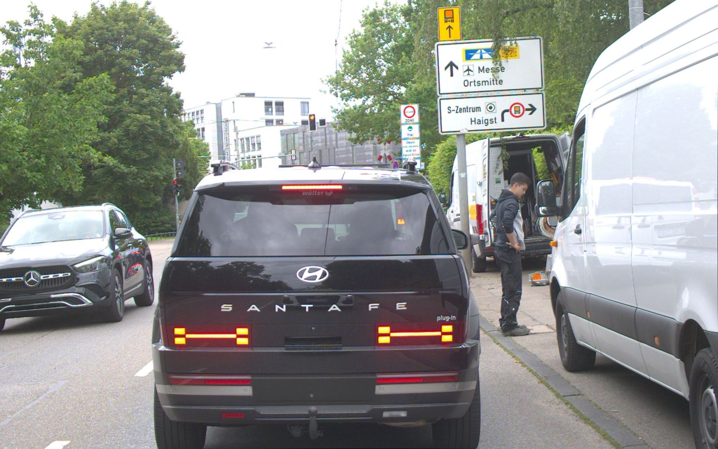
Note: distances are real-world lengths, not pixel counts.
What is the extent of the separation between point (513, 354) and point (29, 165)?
27075 mm

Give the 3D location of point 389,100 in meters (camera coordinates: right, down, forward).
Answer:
(1.65, -5.90, 63.47)

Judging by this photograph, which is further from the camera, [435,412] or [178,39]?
[178,39]

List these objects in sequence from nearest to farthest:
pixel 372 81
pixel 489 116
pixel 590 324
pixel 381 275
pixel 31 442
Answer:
pixel 381 275 < pixel 31 442 < pixel 590 324 < pixel 489 116 < pixel 372 81

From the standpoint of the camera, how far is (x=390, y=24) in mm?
63815

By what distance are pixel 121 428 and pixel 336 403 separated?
258cm

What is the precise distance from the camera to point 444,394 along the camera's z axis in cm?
669

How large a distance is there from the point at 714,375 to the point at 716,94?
141 cm

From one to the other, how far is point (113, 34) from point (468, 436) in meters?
54.9

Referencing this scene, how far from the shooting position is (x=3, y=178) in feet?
113

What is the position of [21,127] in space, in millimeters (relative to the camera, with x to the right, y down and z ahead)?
(-8716, -2389, 33295)

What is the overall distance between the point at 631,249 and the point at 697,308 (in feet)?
5.45

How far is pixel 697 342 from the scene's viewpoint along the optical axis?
22.6ft

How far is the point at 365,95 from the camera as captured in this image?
63683 millimetres

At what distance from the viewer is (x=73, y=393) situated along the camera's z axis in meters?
10.2

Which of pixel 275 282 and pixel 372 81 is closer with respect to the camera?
pixel 275 282

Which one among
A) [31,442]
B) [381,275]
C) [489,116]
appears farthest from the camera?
[489,116]

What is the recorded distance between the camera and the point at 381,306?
261 inches

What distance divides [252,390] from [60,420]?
2.86 metres

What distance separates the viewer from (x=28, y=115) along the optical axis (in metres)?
34.1

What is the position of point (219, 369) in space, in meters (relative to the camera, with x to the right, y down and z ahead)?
(-0.71, 0.77, 6.67)

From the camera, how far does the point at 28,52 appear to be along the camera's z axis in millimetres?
36468

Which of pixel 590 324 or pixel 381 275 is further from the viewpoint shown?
pixel 590 324
